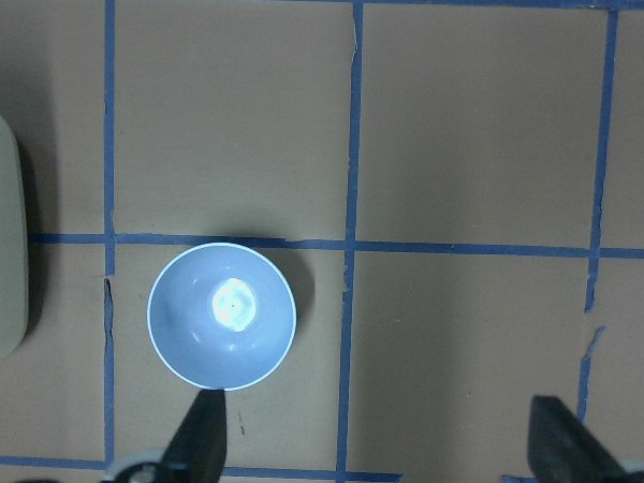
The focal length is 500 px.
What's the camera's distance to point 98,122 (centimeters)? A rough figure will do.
The depth is 49 centimeters.
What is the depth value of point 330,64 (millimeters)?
I'd say 483 millimeters.
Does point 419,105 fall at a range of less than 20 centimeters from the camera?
no
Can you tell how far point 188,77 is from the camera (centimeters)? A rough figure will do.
Its depth is about 49 centimeters.
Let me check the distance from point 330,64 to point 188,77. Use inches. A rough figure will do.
It comes to 5 inches.
